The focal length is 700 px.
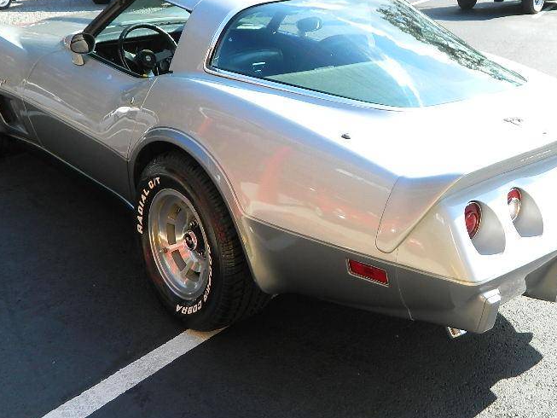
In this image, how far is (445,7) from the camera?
14.9 meters

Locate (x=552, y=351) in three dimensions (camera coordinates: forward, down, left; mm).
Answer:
(2893, 587, -1127)

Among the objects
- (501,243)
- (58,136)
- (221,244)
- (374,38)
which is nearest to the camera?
(501,243)

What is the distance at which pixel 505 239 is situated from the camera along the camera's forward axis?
7.39 feet

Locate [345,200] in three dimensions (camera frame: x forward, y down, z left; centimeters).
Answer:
(230, -3, -22)

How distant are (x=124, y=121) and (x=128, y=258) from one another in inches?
31.0

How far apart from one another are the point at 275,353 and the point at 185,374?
371 mm

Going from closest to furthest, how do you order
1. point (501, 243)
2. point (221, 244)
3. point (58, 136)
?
point (501, 243), point (221, 244), point (58, 136)

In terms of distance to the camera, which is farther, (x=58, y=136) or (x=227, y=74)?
(x=58, y=136)

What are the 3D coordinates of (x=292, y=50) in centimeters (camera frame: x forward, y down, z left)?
(306, -70, -6)

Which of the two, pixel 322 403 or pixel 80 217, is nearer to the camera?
pixel 322 403

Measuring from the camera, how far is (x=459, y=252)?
216 cm

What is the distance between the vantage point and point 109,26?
408 centimetres

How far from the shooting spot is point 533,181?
2.41 meters

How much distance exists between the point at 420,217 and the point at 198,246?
3.71 feet

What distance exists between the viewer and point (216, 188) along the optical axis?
109 inches

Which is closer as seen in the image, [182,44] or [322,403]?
[322,403]

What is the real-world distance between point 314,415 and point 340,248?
63cm

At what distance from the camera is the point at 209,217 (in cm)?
275

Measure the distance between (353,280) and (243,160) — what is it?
609mm

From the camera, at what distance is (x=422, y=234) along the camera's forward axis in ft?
7.16

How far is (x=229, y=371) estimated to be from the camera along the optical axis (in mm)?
2799

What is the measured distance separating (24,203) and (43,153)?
14.0 inches
